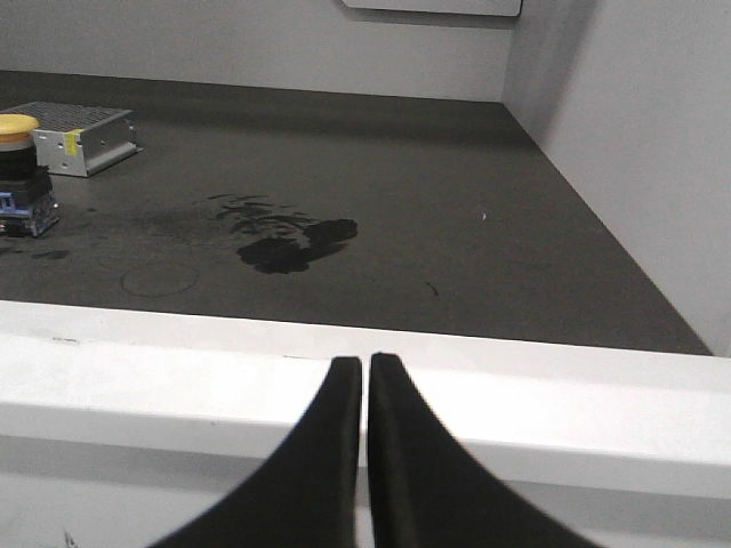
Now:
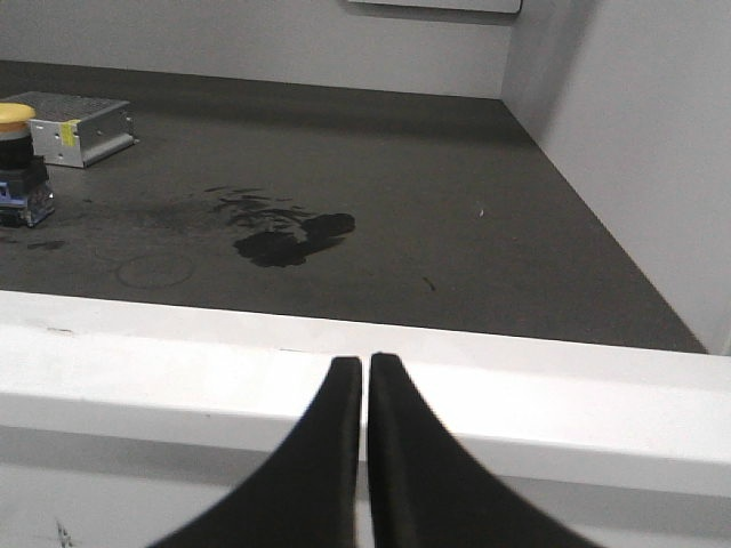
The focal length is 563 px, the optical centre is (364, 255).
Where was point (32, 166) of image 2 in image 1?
[36, 176]
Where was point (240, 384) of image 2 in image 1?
[244, 391]
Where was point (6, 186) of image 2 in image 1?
[10, 196]
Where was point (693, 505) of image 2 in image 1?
[699, 508]
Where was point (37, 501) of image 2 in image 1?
[44, 510]
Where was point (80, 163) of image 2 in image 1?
[84, 173]
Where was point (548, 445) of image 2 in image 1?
[553, 450]
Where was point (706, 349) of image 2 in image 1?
[711, 351]
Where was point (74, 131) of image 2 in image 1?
[78, 141]
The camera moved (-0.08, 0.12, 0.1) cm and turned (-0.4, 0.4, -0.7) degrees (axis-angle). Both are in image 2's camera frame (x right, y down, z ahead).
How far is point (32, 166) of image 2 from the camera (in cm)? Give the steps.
In image 1: (36, 176)
Lens distortion: small
With the camera's turn undone = (36, 176) rotated by (0.4, -0.4, 0.7) degrees = (31, 168)
Parallax in y = 168 − 166 = 2 px, too small to triangulate
Estimated depth ≈ 38.2 cm
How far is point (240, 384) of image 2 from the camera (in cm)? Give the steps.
In image 1: (244, 391)
Lens distortion: small
With the camera's turn undone = (244, 391) rotated by (0.4, -0.4, 0.7) degrees = (238, 386)
Parallax in x = 238 − 240 = -2 px, too small to triangulate
Estimated depth ≈ 23.0 cm
